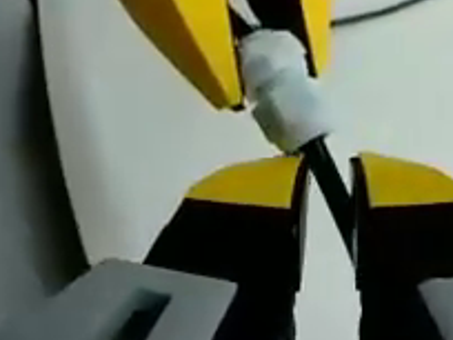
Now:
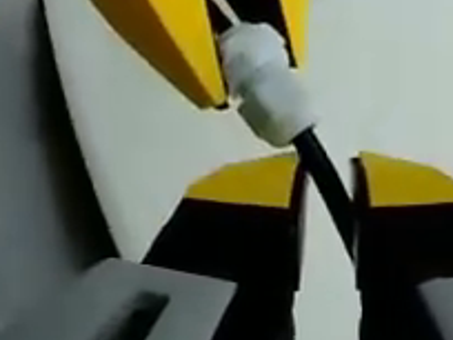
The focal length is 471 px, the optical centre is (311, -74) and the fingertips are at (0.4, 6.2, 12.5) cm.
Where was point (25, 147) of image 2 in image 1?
[7, 158]
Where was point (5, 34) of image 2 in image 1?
out of view
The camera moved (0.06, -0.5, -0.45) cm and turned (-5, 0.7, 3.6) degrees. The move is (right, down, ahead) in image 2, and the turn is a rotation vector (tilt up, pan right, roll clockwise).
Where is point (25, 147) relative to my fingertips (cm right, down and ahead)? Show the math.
Same point in image 1: (7, 158)
Lens distortion: too large to triangulate
Depth by eye ≈ 23.4 cm
Right of the camera ≈ -18.1 cm
Down from the camera ≈ 14.0 cm
From the fingertips = (right, down, depth) - fingertips = (-18.1, 14.0, 23.4) - (0.4, 6.2, 12.5) = (-18.5, 7.8, 10.9) cm
Is that point where the fingertips would close? no
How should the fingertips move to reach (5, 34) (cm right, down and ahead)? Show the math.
Same point in image 1: out of view, so can't triangulate
Depth by eye ≈ 27.5 cm
Right of the camera ≈ -21.6 cm
Down from the camera ≈ 7.6 cm
From the fingertips = (right, down, depth) - fingertips = (-21.6, 7.6, 27.5) - (0.4, 6.2, 12.5) = (-22.0, 1.4, 15.0) cm
Is that point where the fingertips would close? no
